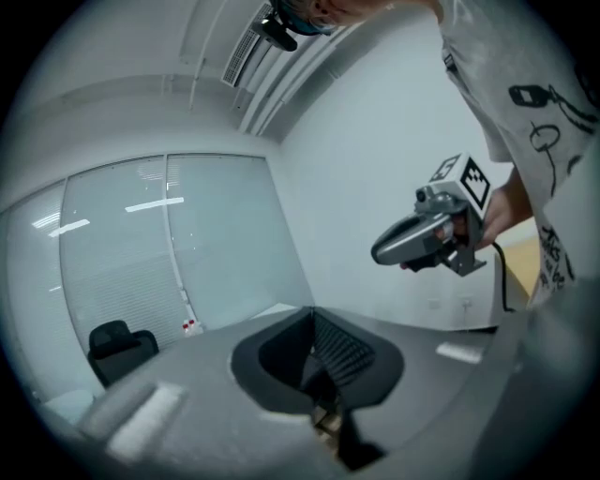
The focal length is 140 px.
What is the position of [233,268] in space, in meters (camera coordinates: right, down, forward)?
(-0.614, 0.263, 1.170)

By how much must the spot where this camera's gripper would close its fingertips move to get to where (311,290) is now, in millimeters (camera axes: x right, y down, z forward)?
(94, 543, 1479)

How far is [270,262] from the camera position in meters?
1.37

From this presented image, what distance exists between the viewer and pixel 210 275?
1.05 metres

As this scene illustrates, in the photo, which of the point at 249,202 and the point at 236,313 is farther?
the point at 249,202

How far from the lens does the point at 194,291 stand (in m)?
0.94

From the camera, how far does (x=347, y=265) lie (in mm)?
1363

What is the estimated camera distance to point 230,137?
1.40 m

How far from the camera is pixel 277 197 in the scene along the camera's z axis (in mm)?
1582

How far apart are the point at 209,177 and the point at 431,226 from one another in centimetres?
165.2

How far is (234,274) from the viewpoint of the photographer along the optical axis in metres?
1.16

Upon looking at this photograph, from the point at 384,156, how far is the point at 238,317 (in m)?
1.79

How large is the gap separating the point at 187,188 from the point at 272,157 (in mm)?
1081

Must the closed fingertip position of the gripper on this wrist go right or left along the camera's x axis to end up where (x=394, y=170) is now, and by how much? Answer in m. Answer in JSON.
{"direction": "right", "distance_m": 0.672}

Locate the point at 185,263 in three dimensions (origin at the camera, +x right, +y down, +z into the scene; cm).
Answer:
(-96.0, 20.3, 94.9)

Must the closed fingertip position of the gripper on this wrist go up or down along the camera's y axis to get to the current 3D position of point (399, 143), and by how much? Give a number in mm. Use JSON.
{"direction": "up", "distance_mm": 753}

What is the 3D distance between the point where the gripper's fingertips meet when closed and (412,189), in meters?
1.14

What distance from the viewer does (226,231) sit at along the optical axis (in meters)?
1.21

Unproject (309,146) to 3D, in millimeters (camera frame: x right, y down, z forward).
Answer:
(74, -998, 1367)

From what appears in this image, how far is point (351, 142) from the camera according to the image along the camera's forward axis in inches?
41.66

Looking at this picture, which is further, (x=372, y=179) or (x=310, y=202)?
(x=310, y=202)

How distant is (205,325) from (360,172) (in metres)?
1.80

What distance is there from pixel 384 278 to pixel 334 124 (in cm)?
150.4

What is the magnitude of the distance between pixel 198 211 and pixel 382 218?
1.59 meters

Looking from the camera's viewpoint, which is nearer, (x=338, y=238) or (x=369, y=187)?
(x=369, y=187)
